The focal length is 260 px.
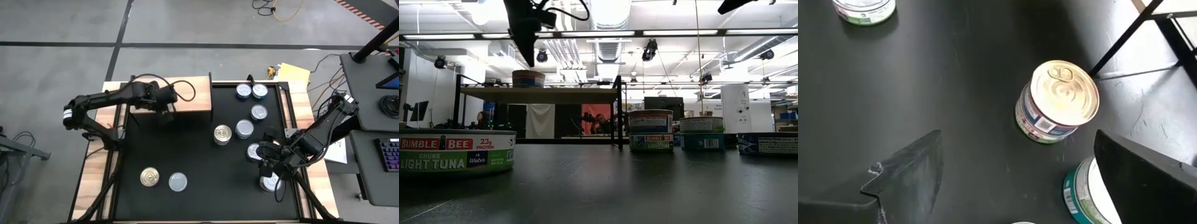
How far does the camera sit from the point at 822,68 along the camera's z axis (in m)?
0.342

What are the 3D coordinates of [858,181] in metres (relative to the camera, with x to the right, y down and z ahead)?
(-0.035, 0.017, 0.067)

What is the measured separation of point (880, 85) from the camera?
0.347 m

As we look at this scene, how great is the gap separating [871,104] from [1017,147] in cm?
19.4

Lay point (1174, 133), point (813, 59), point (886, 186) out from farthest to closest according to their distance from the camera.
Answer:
point (1174, 133), point (813, 59), point (886, 186)

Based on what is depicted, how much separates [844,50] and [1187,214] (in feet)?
1.329

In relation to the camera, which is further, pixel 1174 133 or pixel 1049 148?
pixel 1174 133

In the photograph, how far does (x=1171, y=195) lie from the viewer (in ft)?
0.218

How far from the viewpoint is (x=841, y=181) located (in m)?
0.292

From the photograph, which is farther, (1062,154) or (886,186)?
(1062,154)

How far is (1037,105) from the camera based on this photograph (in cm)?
29.4

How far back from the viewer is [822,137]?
307mm

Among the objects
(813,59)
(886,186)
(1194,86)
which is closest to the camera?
(886,186)

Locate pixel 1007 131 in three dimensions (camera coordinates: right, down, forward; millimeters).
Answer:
(14, 26, 354)

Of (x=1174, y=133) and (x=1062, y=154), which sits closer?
(x=1062, y=154)

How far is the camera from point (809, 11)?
1.228ft

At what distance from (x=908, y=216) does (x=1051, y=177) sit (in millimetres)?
287

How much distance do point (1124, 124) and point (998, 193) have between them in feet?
0.725

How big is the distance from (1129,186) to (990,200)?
9.78 inches

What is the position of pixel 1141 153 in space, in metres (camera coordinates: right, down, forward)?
(0.045, 0.013, 0.082)

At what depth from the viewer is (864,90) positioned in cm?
34.0

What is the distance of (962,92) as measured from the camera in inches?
14.41

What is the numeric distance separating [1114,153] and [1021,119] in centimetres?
25.0
